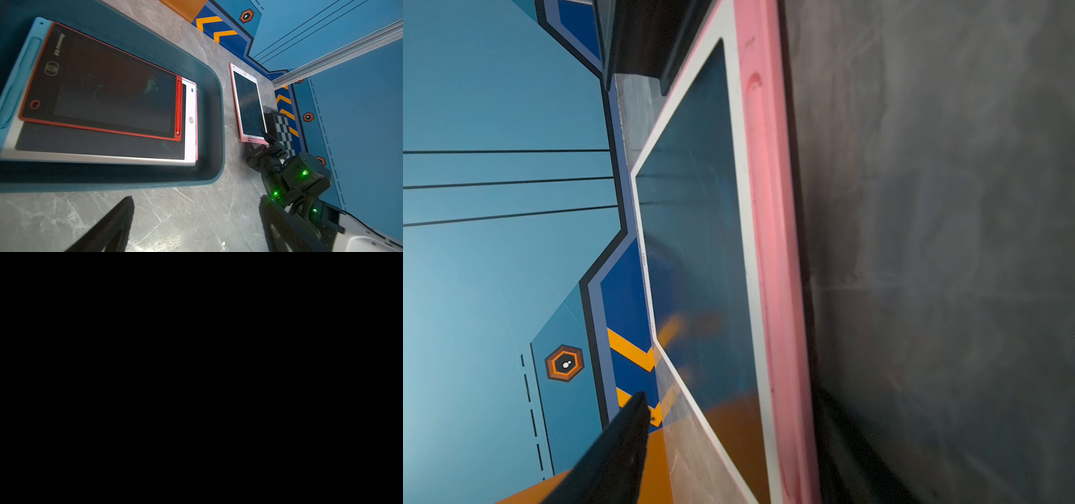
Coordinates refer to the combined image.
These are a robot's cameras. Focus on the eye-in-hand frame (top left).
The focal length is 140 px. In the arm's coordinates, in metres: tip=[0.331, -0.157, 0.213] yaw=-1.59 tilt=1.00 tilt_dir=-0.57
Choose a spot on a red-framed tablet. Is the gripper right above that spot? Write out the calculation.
Red-framed tablet: pixel (104, 86)
Going straight down, the gripper lands at: (127, 187)
Offset right in the image ≈ -0.058 m
Offset up in the image ≈ 0.147 m
Image right, in the arm's axes = (cos(yaw), sin(yaw)) = (cos(-1.59), sin(-1.59)) = (-0.019, -1.000)
Image up, in the arm's axes = (-sin(yaw), cos(yaw)) = (1.000, -0.019)
Move = offset right × image right + offset up × image up = -0.058 × (-0.019, -1.000) + 0.147 × (1.000, -0.019) = (0.148, 0.055) m
Target = tip + move = (0.331, -0.157) + (0.148, 0.055) = (0.479, -0.102) m
Distance to move = √(0.148² + 0.055²) = 0.158 m
Lined up (within 0.02 m)? 0.158 ≥ 0.02, so no
